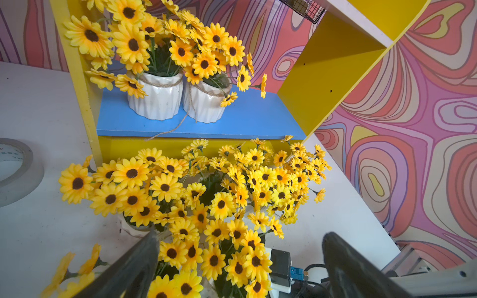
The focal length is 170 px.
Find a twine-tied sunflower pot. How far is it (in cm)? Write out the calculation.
Pixel: (158, 107)
Endpoints: (155, 75), (155, 119)
Size in the image = 119 − 75 = 44 px
Real size ≈ 7.5 cm
Depth = focal length × real size ÷ size in the image = 170 × 7.5 ÷ 44 = 29.0 cm
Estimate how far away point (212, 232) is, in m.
0.226
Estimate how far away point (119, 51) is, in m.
0.186
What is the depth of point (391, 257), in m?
0.534
